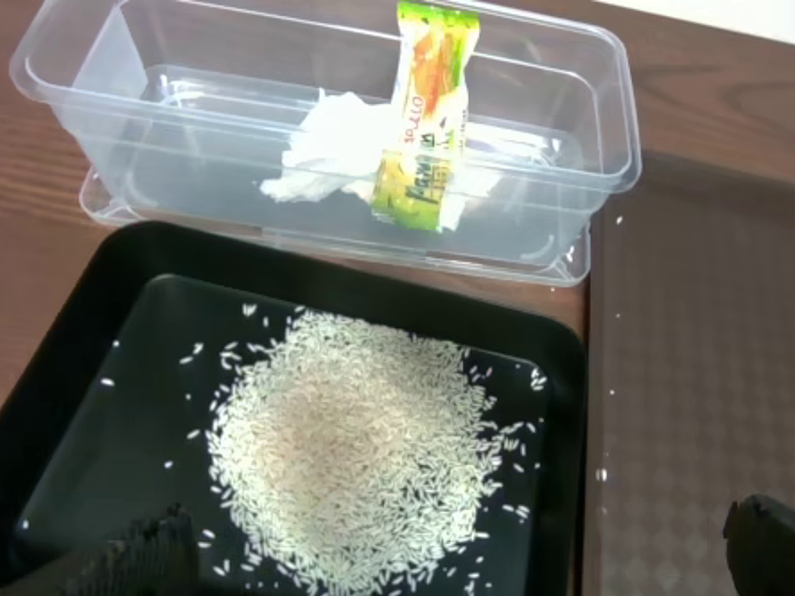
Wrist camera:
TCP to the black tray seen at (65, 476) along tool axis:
15.7 cm
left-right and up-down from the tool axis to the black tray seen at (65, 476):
19.8 cm left and 12.6 cm down
